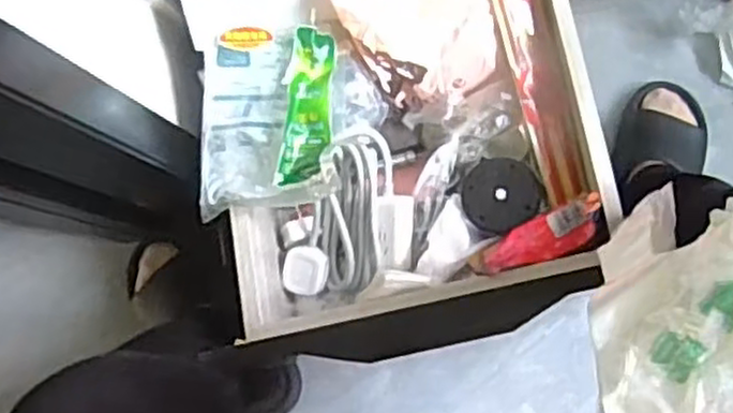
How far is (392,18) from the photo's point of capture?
0.811m

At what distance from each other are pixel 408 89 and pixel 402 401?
1.286ft

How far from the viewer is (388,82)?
0.850 m

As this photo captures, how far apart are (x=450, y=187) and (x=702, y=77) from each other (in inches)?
16.37

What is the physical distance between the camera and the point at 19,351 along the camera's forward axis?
1.119 metres

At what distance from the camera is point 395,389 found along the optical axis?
99.8 cm

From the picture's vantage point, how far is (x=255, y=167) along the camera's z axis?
0.815m

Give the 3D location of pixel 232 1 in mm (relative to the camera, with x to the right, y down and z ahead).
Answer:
(-136, -214, 829)

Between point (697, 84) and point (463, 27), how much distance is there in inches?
15.48

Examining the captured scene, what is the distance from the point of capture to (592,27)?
1.050m

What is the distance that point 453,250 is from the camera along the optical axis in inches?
32.40

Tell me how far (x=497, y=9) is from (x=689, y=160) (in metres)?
0.367

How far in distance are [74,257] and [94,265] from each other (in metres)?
0.028

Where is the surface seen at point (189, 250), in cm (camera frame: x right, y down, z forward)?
(-21.1, 5.0, 102.7)

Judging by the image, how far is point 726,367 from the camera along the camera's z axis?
1.435ft

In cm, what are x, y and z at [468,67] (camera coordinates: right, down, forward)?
(11.2, -15.2, 83.5)

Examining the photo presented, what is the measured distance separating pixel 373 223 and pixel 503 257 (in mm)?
151

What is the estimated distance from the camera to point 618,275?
522mm
